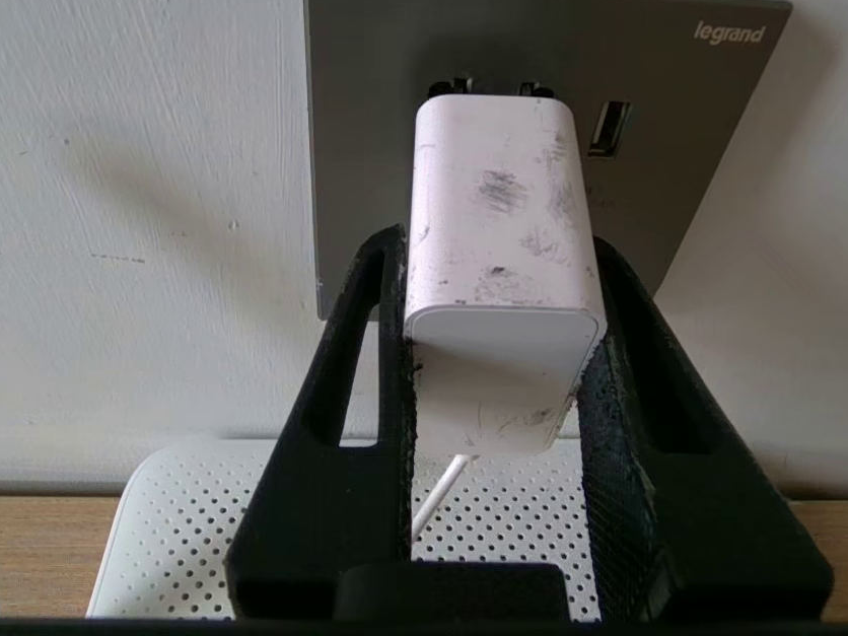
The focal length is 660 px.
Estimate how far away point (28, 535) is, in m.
0.22
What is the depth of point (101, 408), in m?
0.21
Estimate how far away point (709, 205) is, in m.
0.16
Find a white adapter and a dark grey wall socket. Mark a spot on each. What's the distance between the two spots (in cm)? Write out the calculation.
White adapter: pixel (503, 277), depth ≈ 9.8 cm
Dark grey wall socket: pixel (647, 51), depth ≈ 12.3 cm
Difference across the image ≈ 5.2 cm
Depth difference = 12.3 - 9.8 = 2.5 cm
Total distance = √(difference across the image² + depth difference²) = √(5.2² + 2.5²) = 5.8 cm
